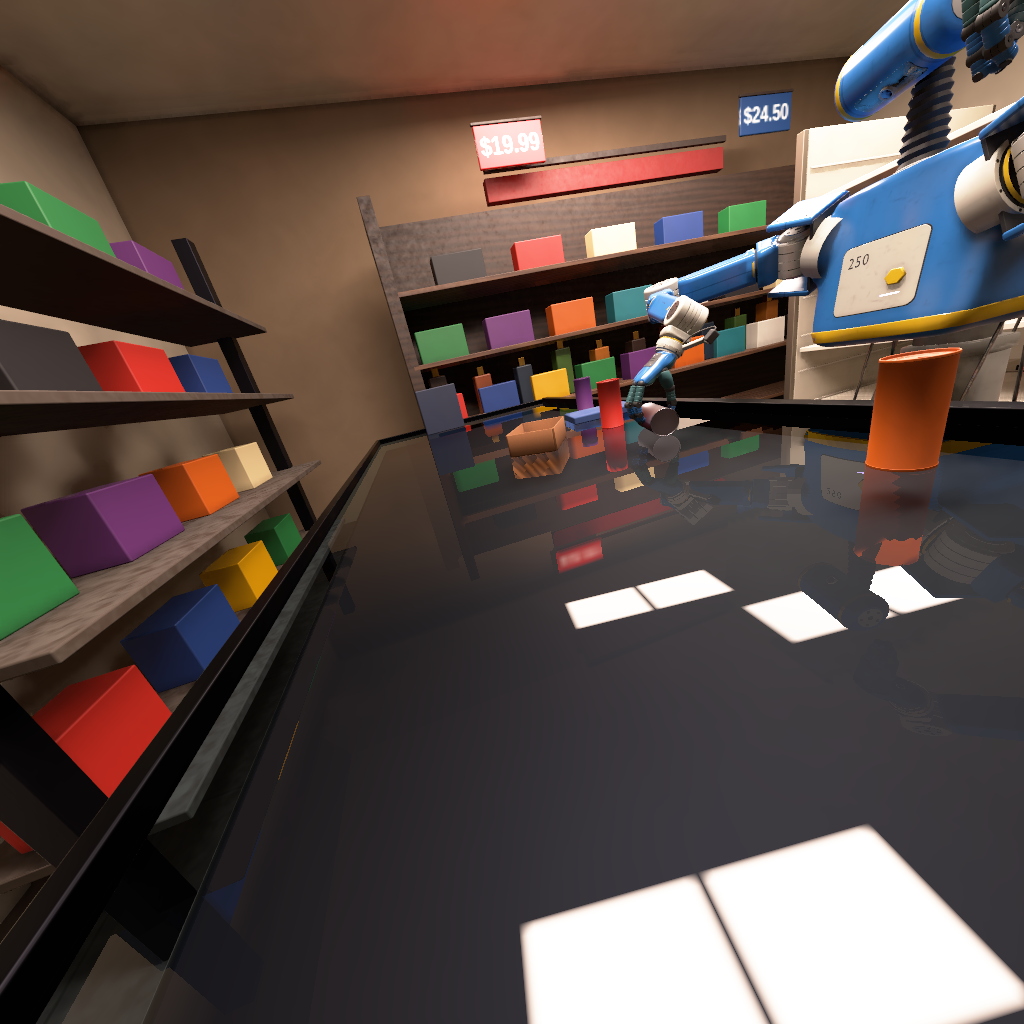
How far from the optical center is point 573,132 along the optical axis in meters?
3.135

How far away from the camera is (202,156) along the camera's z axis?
260.0 cm

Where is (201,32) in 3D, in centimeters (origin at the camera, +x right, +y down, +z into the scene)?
(-173.4, -267.8, 203.0)

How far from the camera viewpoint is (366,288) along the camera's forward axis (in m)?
3.082

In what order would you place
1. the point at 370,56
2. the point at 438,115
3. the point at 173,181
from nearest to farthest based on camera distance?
the point at 370,56
the point at 173,181
the point at 438,115

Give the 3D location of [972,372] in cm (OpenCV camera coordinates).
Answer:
(101.2, -30.7, 79.9)

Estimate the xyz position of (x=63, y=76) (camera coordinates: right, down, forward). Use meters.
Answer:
(-2.578, -2.504, 2.090)

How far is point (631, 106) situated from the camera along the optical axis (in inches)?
125.54

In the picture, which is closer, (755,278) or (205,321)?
(755,278)

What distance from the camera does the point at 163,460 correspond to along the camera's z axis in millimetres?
2278

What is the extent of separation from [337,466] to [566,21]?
3.672 metres

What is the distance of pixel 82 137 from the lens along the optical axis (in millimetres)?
2429

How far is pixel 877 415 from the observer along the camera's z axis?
0.442 meters

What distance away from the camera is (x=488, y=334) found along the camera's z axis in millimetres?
2684

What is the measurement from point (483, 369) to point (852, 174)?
8.872 ft

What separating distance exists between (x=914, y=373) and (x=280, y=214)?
3.911 metres

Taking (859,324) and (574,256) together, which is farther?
(574,256)

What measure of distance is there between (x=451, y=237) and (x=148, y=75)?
6.257 ft

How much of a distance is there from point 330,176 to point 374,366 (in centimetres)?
137.5

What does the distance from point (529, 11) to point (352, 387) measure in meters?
2.778

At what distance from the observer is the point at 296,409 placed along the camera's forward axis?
321.2 centimetres

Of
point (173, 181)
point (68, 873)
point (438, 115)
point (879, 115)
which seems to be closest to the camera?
point (68, 873)
